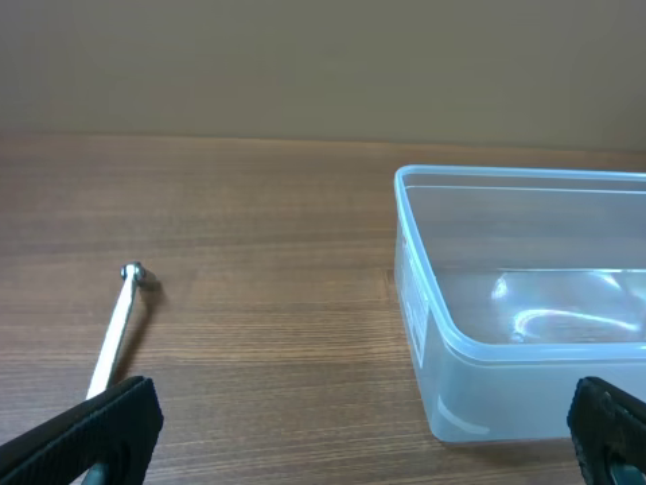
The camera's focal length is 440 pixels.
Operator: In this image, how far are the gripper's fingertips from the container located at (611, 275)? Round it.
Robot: Approximately 0.38 metres
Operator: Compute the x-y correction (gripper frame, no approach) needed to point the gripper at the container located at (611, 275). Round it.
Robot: Right 0.23 metres, down 0.13 metres
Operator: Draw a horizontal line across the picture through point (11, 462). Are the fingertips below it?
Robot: No
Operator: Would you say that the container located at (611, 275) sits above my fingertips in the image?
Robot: Yes
